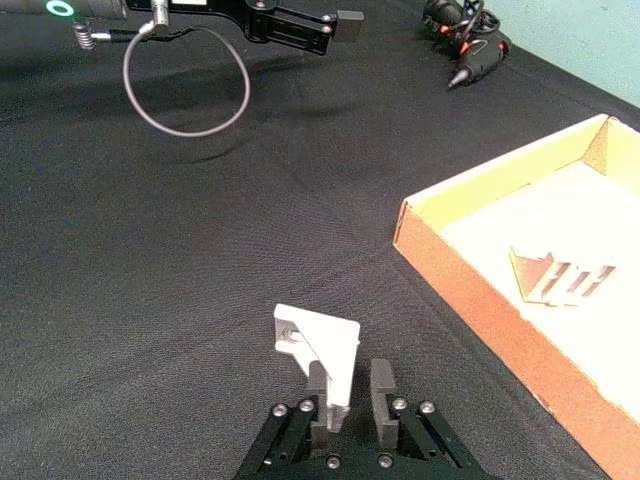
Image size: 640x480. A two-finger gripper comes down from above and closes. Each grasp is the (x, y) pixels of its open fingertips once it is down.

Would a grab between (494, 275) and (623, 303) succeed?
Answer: Yes

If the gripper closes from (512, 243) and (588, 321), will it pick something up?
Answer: Yes

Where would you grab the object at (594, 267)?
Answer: [[491, 269], [625, 308]]

